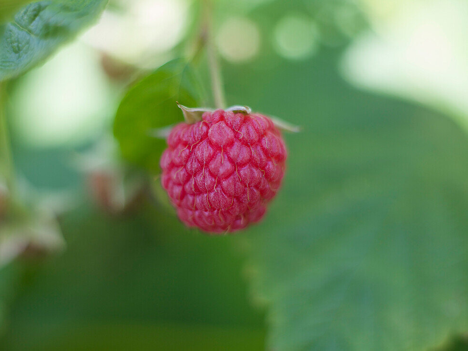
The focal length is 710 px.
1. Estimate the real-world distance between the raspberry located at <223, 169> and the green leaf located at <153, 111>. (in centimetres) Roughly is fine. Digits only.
2
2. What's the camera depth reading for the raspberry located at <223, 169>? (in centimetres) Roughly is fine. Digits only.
10
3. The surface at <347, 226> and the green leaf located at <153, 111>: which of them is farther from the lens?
surface at <347, 226>
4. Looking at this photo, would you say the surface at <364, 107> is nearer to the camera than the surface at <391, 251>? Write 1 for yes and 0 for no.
0
